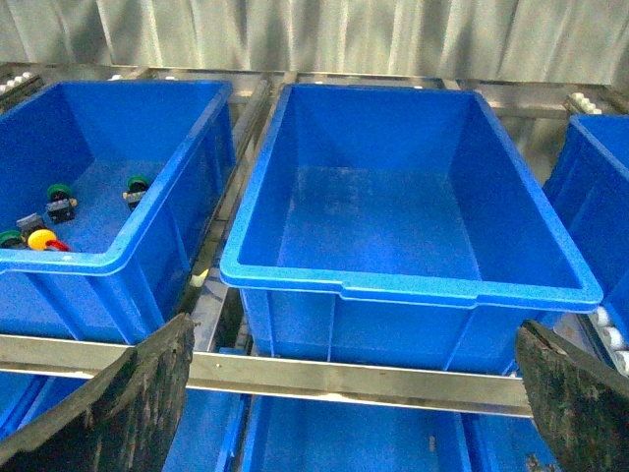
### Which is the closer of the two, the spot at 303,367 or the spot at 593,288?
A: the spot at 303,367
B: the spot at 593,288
B

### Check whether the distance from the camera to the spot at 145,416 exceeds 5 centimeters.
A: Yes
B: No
A

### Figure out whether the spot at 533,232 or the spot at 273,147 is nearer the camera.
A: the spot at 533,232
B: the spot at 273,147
A

